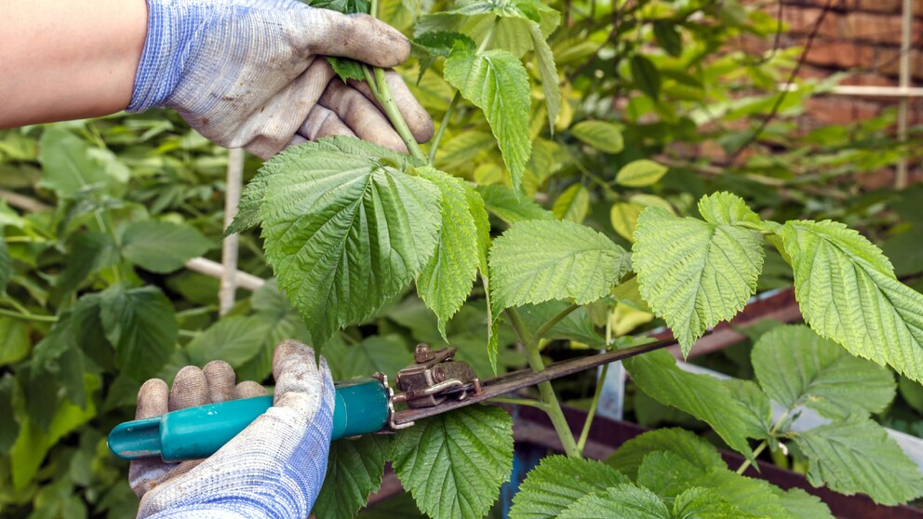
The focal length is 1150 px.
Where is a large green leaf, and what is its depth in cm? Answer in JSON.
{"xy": [344, 229], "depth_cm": 63.1}
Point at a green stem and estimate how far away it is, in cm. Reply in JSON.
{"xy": [545, 386], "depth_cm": 77.2}
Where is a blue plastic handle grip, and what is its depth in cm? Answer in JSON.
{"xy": [234, 418], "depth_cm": 67.7}
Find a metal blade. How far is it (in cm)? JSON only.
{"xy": [525, 381], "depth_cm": 72.1}
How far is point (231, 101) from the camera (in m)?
0.81
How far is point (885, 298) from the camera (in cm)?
64.8
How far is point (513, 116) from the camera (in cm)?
70.4
